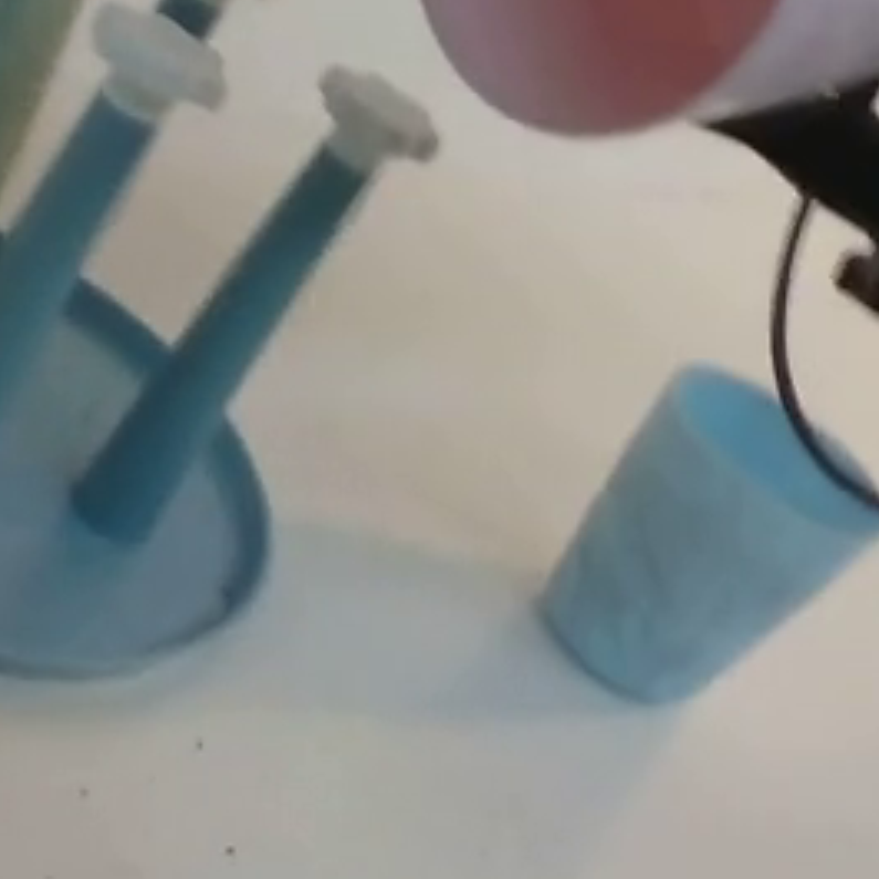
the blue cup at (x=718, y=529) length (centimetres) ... 9.9
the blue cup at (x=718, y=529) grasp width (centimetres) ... 6.9
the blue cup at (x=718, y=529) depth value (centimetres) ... 58.3
